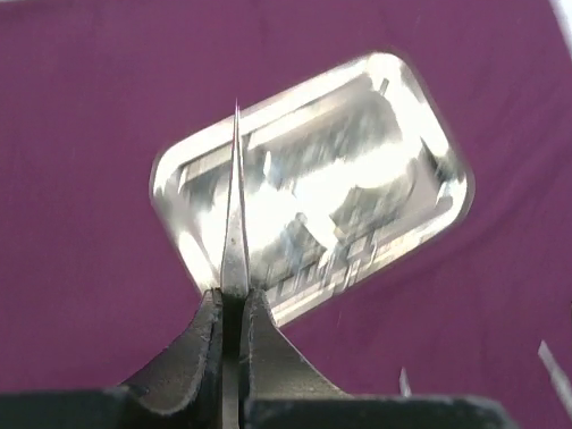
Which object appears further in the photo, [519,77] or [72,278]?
[519,77]

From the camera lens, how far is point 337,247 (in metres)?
0.376

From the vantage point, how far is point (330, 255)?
1.228 feet

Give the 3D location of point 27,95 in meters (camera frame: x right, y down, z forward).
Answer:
(-0.209, -0.096, 0.348)

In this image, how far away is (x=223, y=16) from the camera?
387mm

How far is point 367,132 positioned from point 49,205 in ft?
0.894

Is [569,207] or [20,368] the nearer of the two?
[20,368]

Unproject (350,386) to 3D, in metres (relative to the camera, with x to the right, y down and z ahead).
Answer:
(0.052, 0.142, 0.363)

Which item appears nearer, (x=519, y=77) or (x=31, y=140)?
(x=31, y=140)

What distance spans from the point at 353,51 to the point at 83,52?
0.234m

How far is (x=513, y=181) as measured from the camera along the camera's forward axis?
1.374 ft

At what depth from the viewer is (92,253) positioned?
34.0 centimetres

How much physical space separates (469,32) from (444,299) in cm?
25.4

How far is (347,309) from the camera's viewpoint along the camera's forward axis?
372mm

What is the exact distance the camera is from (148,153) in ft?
1.178

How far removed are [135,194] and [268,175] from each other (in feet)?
0.361

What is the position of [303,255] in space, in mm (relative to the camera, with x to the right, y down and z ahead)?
(14, 35, 370)

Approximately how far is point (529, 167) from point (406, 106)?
132mm

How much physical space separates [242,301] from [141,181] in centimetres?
25.3

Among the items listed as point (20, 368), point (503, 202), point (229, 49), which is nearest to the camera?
point (20, 368)

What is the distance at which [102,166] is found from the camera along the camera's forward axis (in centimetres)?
35.1

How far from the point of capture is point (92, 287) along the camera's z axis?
1.105 ft

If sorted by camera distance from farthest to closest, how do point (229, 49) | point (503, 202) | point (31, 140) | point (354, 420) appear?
1. point (503, 202)
2. point (229, 49)
3. point (31, 140)
4. point (354, 420)
